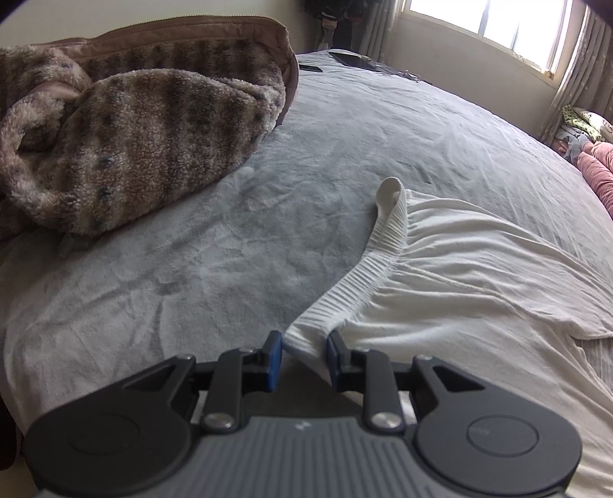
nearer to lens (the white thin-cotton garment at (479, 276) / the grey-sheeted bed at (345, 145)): the white thin-cotton garment
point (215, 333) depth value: 17.3 centimeters
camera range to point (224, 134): 26.1 centimeters
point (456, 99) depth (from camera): 100.8 centimeters
